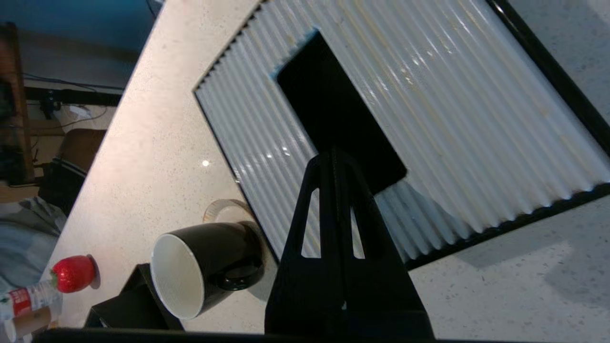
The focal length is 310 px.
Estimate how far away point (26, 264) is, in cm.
107.5
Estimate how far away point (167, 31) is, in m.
0.420
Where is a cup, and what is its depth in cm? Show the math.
Location: (206, 260)
Endpoints: (186, 227), (225, 297)
Span in the image = sqrt((225 - 186)**2 + (297 - 227)**2) = 80 px
True span ~ 8.2 cm
Depth = focal length * true span / span in the image = 310 * 8.2 / 80 = 31.8 cm
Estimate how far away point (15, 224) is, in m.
1.095
